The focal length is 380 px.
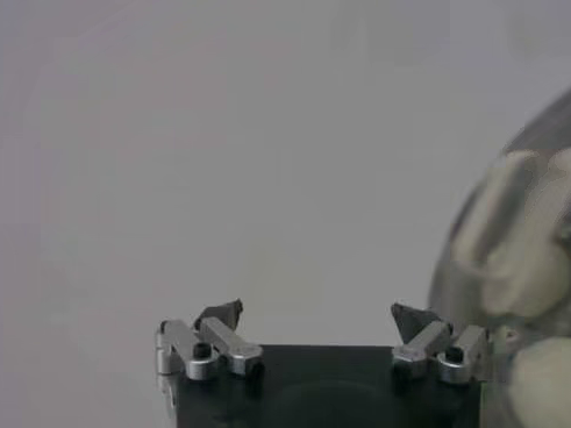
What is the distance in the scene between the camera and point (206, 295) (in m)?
0.614

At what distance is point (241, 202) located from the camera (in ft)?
1.961

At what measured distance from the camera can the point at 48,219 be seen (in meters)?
0.588

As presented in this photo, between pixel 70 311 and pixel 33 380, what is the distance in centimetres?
12.9

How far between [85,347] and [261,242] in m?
0.322

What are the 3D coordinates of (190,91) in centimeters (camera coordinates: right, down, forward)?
(-14.1, -18.2, 57.4)

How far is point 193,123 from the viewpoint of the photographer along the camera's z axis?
1.904ft

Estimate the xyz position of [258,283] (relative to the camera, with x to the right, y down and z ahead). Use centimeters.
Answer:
(-4.2, 11.1, 61.6)

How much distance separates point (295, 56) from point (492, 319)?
440 mm

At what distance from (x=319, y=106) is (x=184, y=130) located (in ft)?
0.678

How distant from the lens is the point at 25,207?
58.4 centimetres

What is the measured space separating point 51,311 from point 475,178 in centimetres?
69.8

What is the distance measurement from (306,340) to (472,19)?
1.869 ft

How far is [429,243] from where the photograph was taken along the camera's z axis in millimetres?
616

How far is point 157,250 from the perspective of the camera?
601 mm

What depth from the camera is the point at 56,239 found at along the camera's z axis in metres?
0.592

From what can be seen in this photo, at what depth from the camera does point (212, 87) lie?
0.574m

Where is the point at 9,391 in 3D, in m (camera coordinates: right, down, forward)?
(-0.431, 0.277, 0.613)
